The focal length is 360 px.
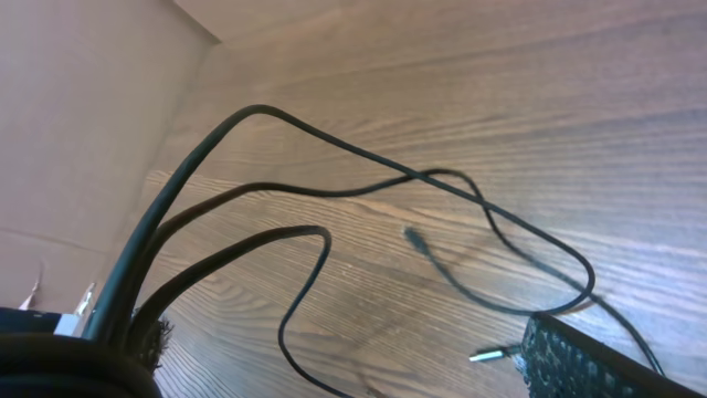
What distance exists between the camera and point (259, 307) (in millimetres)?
500

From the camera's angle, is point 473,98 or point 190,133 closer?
point 473,98

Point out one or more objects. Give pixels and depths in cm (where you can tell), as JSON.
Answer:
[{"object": "cords", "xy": [330, 190]}, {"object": "small metal plug", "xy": [485, 356], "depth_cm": 31.4}]

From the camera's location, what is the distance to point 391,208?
1.418 ft

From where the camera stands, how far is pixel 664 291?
10.32 inches

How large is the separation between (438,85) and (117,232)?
2.706 feet

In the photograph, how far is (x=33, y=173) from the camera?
748mm

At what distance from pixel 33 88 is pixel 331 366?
2.730 ft

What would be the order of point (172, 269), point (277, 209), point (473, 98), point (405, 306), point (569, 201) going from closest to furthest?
point (569, 201) → point (405, 306) → point (473, 98) → point (277, 209) → point (172, 269)

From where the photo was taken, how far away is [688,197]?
27.4 cm

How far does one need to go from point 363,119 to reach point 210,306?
0.375m

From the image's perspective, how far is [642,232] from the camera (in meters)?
0.283

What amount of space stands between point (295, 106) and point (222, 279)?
316mm

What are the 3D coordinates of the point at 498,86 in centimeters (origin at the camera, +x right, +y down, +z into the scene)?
(17.0, -12.6, 40.9)

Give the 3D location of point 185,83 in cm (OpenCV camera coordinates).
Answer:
(-44.9, -30.8, 96.8)

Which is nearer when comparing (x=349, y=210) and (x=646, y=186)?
(x=646, y=186)

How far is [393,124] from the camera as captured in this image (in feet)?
1.582

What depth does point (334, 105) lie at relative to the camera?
57.2 cm
